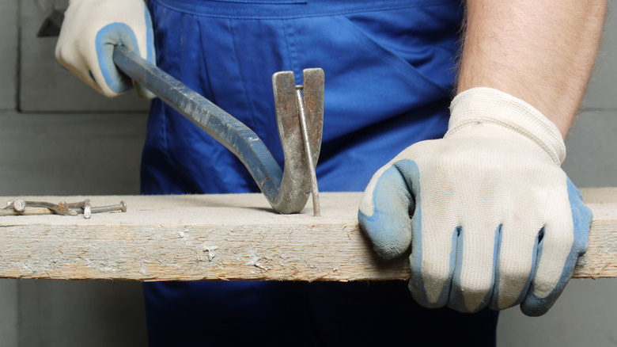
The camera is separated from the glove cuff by 0.679 m.
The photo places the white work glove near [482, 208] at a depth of 0.606 m.
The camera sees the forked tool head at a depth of 0.679 m.
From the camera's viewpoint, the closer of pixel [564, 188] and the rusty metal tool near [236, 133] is pixel [564, 188].
